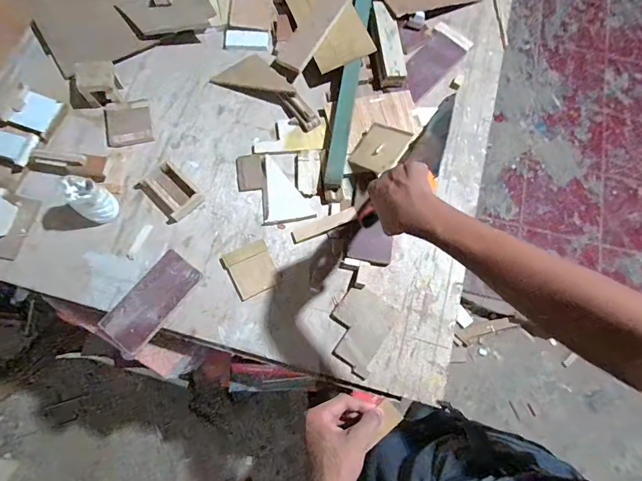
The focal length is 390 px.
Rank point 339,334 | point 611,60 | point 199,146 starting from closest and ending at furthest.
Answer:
point 339,334, point 199,146, point 611,60

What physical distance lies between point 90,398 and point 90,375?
0.255 ft

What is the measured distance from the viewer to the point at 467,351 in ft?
4.694

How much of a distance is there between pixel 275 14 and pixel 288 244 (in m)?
0.593

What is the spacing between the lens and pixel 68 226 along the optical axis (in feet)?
2.661

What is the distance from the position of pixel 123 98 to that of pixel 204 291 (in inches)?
19.16

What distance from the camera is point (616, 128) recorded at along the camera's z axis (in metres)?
1.632

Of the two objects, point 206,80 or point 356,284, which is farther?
point 206,80

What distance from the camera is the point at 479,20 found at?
1.012m

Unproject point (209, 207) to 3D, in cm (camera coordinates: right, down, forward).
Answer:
(-23.7, -7.0, 82.1)

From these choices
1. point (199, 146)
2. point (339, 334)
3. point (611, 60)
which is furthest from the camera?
point (611, 60)

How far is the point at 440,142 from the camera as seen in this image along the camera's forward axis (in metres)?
0.895

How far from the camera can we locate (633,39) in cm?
178.5

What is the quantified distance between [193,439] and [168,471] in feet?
0.432

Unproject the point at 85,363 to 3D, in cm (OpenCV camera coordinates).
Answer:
(-86.5, 45.2, 142.4)

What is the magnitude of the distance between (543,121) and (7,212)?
6.061 feet

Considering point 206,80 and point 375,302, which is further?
point 206,80

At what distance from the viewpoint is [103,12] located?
89.7cm

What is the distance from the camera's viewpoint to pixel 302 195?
835 mm

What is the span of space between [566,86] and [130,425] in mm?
2234

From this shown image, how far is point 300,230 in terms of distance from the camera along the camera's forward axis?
81.4 centimetres

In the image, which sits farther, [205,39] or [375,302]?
[205,39]

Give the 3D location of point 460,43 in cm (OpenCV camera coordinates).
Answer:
(34.7, -49.0, 96.0)
